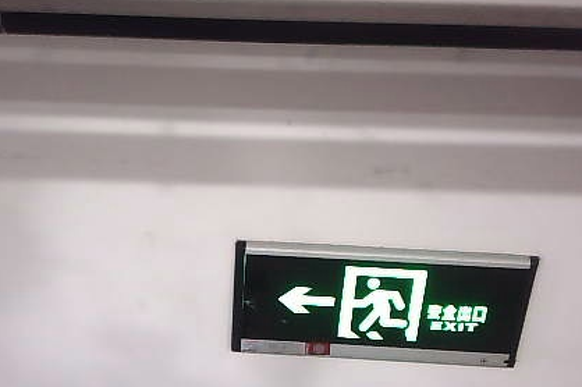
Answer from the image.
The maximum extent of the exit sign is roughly 36.8 cm.
